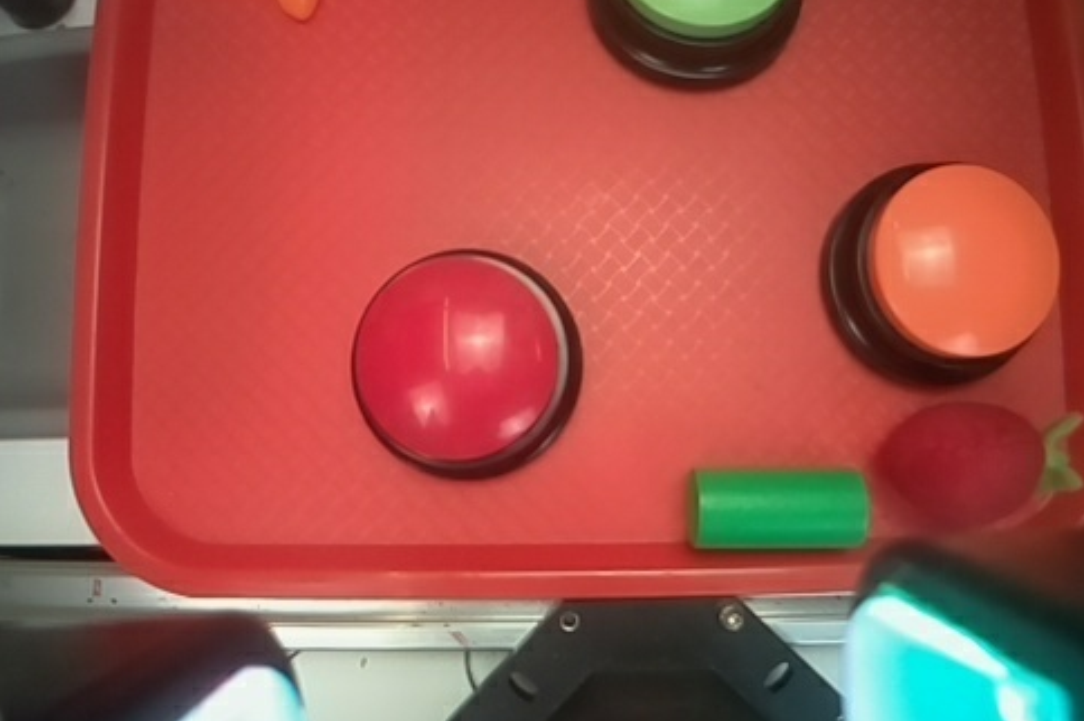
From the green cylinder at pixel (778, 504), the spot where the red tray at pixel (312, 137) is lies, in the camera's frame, 17.8 cm to the left, 14.2 cm up and 3.2 cm forward.
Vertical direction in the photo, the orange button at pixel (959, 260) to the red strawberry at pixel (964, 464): down.
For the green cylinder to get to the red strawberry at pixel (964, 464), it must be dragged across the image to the right.
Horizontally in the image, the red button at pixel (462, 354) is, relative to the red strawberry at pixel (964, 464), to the left.
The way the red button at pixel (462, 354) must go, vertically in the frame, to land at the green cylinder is down.
